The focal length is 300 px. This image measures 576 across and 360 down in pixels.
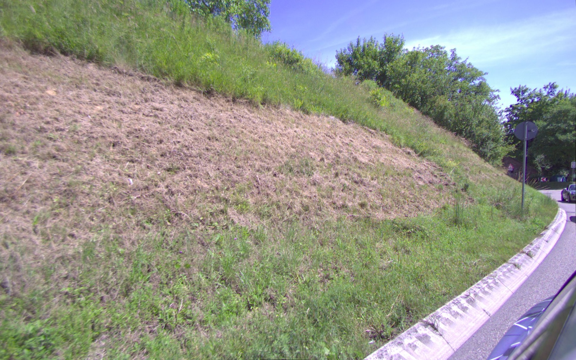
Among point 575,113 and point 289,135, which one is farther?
point 575,113

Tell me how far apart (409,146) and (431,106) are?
741 inches

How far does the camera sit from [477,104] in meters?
24.6

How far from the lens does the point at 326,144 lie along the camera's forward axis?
7.71 meters

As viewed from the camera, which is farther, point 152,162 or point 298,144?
point 298,144

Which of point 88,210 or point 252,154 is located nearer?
point 88,210

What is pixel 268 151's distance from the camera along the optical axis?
591 centimetres

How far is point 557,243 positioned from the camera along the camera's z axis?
6.68 meters

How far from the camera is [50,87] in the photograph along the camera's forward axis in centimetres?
445

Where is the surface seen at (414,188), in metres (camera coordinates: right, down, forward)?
(3.40, 0.29, 7.78)

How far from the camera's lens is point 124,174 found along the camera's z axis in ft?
12.2

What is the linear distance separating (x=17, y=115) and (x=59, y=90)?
97 centimetres

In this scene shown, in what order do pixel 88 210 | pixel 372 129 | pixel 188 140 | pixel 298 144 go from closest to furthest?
pixel 88 210, pixel 188 140, pixel 298 144, pixel 372 129

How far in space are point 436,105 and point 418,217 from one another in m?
25.0

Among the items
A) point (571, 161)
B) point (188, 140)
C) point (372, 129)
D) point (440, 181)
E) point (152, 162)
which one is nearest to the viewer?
point (152, 162)

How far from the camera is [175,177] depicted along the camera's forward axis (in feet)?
13.6

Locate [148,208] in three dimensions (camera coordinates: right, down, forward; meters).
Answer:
(-1.56, 0.35, 3.42)

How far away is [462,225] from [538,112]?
57.5 meters

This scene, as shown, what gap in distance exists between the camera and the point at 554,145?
41.9m

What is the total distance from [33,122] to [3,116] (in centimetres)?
28

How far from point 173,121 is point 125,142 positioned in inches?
48.7

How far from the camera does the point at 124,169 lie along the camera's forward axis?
3812 millimetres

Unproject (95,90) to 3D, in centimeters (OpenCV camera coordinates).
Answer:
(-313, -138, 495)
